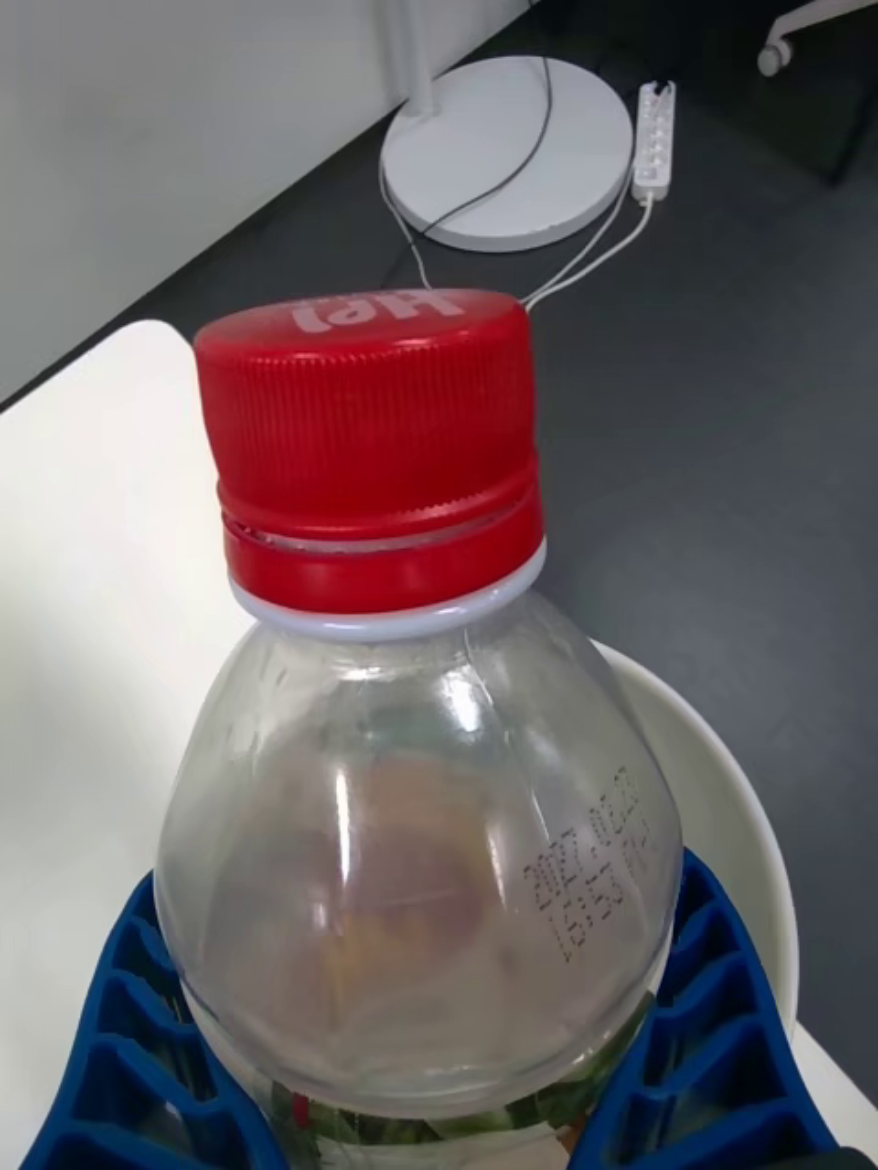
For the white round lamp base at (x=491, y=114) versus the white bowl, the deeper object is the white round lamp base.
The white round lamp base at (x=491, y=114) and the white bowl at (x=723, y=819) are 191.4 cm apart.
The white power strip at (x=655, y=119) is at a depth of 163.1 cm.
